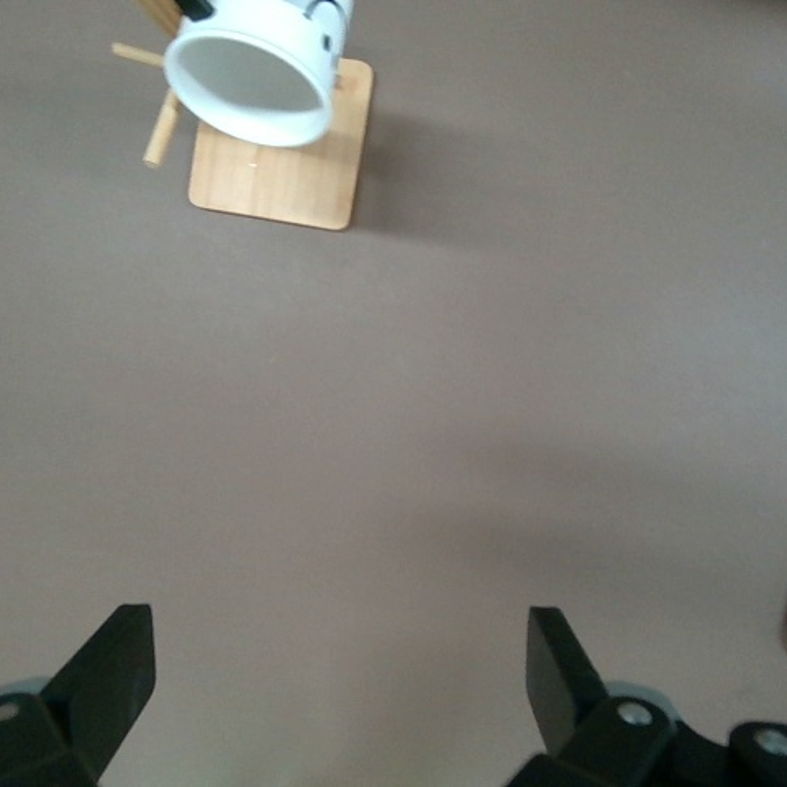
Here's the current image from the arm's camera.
<question>left/right distance from the fingertips to the cup
I need it in metres.</question>
<answer>Looks like 0.065m to the left.</answer>
<question>The stick located at <154, 154>: left or right of the hand?</question>
<answer>I'd say left.</answer>
<question>how much further does the gripper need to advance to be level with the cup
I need it in metres.</question>
<answer>Approximately 0.218m.</answer>
<question>How much farther forward along the gripper's pointing direction is the stick located at <154, 154> than the fingertips? I need it in metres.</question>
<answer>That'd be 0.242m.</answer>
